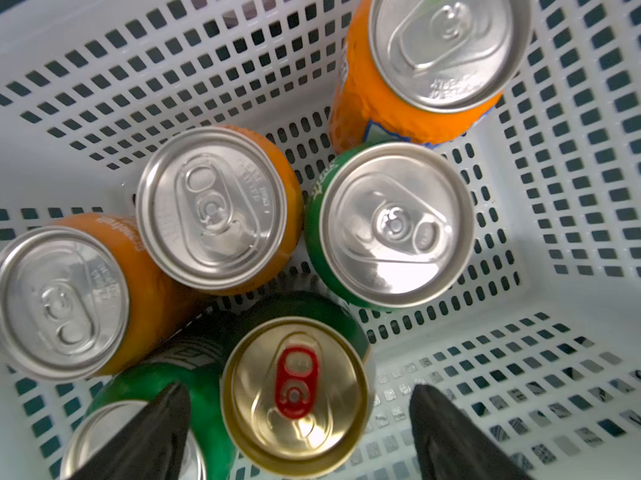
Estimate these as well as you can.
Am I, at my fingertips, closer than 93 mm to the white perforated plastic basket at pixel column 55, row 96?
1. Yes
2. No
2. No
